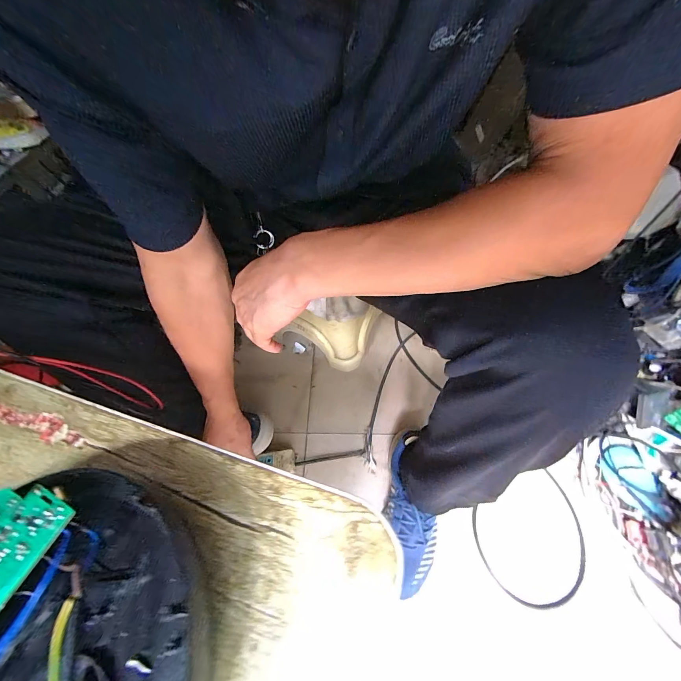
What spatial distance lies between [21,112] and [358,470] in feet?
3.022

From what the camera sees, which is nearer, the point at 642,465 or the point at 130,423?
the point at 130,423

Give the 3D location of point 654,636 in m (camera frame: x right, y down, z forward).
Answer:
(0.539, 0.507, 0.511)

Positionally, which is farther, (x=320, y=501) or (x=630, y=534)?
(x=630, y=534)

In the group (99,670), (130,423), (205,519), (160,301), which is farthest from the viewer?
(160,301)

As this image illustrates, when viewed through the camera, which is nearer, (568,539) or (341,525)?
(341,525)

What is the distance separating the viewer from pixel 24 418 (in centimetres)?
26.6

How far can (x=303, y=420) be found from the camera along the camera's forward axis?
72.4cm

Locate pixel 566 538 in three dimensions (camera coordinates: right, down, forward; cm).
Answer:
(44.5, 39.0, 58.7)

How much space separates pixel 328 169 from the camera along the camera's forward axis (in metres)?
0.284

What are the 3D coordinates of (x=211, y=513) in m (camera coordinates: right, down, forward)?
(-0.096, 0.129, 0.222)

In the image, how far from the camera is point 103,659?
0.165 meters

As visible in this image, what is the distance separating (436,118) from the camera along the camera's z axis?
22.8cm

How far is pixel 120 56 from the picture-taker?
21.9 centimetres

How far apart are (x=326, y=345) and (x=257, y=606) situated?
0.556 m

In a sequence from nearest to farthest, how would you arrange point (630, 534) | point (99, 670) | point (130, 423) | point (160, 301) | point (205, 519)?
point (99, 670)
point (205, 519)
point (130, 423)
point (160, 301)
point (630, 534)

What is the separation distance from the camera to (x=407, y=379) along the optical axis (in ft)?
2.507

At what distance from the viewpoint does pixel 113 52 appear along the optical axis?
215mm

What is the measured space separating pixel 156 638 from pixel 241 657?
52 millimetres

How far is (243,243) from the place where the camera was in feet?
1.543

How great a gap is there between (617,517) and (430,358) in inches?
18.52

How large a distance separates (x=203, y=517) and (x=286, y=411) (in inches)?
20.46

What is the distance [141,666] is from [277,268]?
275 millimetres
